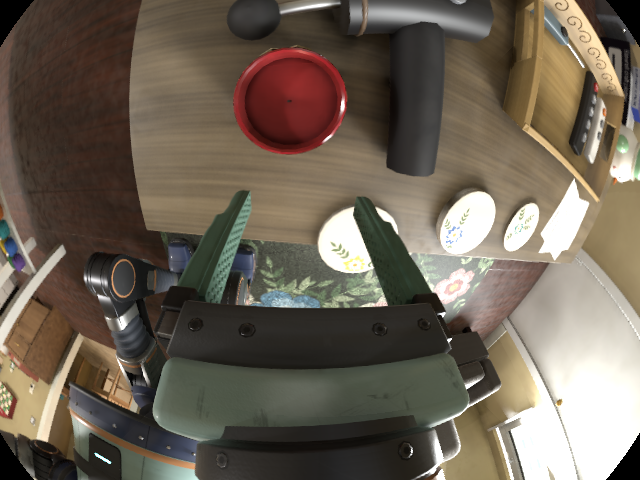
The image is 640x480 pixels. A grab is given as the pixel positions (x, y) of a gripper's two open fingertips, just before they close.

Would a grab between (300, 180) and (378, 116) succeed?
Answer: No

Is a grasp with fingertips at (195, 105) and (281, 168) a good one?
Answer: No

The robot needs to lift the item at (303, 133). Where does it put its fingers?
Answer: [[238, 73], [353, 111]]

